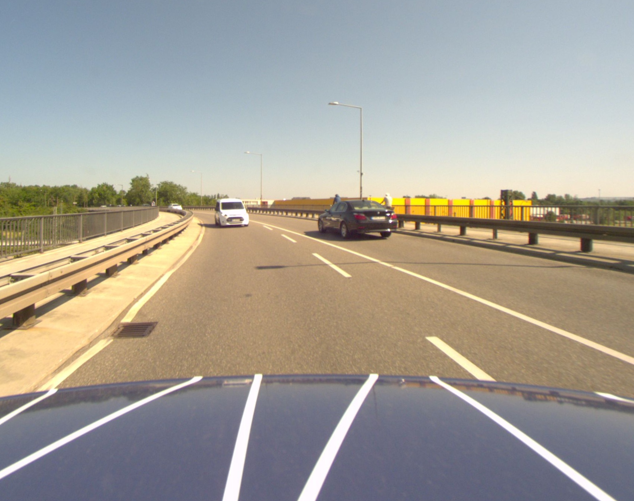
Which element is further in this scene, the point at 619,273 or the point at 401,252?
the point at 401,252

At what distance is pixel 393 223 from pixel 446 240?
2765 mm

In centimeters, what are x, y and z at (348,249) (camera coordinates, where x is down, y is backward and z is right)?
(-6, -1140, 91)

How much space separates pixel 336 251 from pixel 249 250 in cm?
288

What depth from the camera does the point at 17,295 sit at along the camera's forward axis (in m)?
3.45

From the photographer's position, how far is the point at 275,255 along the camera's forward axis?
10.5 metres

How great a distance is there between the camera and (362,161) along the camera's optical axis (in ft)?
86.0

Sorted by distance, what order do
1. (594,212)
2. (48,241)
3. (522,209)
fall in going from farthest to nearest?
(522,209)
(594,212)
(48,241)

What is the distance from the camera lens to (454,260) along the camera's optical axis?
9.65 m

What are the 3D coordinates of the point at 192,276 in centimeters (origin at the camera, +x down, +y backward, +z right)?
(61, -763, -290)

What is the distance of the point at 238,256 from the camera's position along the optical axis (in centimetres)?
1012

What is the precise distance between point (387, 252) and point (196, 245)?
6.95 meters

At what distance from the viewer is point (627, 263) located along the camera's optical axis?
8.53 meters

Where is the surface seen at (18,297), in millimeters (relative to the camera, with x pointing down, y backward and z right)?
(556, -3466, -3391)

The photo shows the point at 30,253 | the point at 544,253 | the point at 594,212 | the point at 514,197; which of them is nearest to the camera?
the point at 30,253

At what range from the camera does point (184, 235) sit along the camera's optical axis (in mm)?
15578

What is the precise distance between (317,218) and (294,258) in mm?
17376

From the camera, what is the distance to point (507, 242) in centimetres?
1205

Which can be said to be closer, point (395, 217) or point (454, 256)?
point (454, 256)

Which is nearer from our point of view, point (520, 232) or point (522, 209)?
point (520, 232)

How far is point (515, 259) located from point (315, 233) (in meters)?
8.71

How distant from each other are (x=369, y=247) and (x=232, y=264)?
5076mm

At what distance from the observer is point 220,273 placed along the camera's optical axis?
7.92 meters
